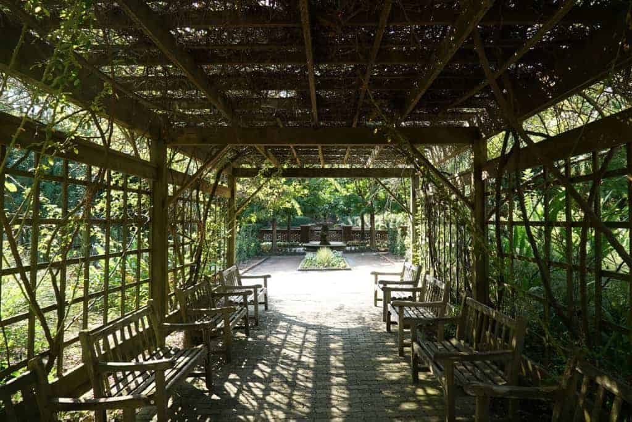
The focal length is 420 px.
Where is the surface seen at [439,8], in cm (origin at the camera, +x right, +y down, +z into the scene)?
(77, -126, 262)

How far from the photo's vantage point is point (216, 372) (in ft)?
14.0

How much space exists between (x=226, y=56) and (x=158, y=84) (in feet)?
2.99

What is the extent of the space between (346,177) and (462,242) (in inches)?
149

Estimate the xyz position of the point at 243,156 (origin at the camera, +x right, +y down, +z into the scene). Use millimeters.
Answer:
(-1311, -988, 7594)

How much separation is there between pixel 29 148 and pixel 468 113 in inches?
174

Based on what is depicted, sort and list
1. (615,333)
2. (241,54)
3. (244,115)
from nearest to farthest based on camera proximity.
(615,333) < (241,54) < (244,115)

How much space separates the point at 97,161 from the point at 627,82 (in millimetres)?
3781

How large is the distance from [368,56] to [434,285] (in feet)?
10.1

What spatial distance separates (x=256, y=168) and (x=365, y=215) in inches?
717

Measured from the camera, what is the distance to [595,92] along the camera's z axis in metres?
3.22

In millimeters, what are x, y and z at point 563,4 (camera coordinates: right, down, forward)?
(1183, -988, 2010)

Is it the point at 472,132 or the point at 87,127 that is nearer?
the point at 87,127

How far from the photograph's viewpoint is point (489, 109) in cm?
455

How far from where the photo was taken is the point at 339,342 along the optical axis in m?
5.27

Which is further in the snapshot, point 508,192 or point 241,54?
point 508,192

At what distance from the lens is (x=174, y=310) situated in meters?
5.39

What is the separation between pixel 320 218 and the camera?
90.1 ft

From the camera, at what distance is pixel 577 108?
12.2 feet

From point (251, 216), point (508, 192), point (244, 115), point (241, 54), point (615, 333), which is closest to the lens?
point (615, 333)

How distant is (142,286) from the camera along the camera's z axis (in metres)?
5.78

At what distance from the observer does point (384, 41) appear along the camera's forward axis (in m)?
3.09

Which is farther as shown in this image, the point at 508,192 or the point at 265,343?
the point at 265,343
